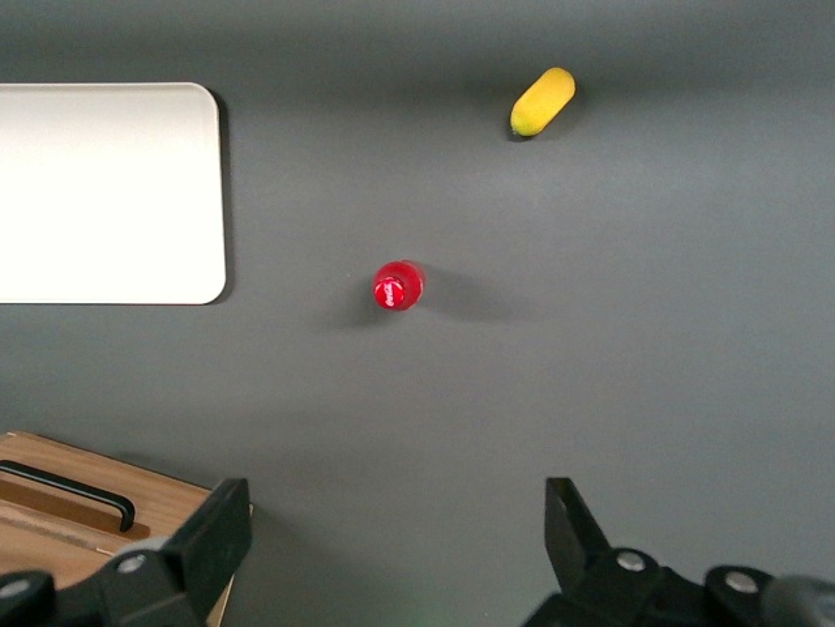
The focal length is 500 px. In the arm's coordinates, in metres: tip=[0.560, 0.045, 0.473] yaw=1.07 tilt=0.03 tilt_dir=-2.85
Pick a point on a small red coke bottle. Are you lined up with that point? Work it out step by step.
Small red coke bottle: at (398, 281)
Going straight down, the gripper lands at: (425, 314)
Offset right in the image ~ -0.020 m
Offset up in the image ~ 0.051 m
Image right, in the arm's axes = (cos(yaw), sin(yaw)) = (cos(1.07), sin(1.07)) = (0.480, 0.877)
Image up, in the arm's axes = (-sin(yaw), cos(yaw)) = (-0.877, 0.480)
Move = offset right * image right + offset up * image up = -0.020 * (0.480, 0.877) + 0.051 * (-0.877, 0.480) = (-0.054, 0.007) m
New position = tip + move = (0.560, 0.045) + (-0.054, 0.007) = (0.506, 0.052) m
Length of the move = sqrt((-0.054)**2 + 0.007**2) = 0.054 m
Lined up (within 0.02 m)? 0.054 >= 0.02, so no
